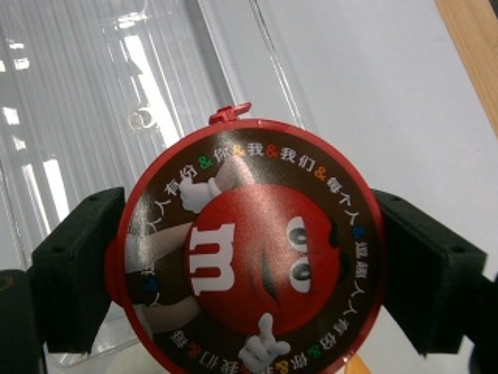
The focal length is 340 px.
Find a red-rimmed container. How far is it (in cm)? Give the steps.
Position in the image: (246, 253)
Endpoints: (117, 238), (382, 238)
Span in pixels = 382 - 117 = 265 px
Real span ≈ 5.5 cm
Distance = focal length × real span / span in pixels = 340 × 5.5 / 265 = 7.1 cm
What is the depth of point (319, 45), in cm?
29.0
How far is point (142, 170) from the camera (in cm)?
24.1
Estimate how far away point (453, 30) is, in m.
0.34
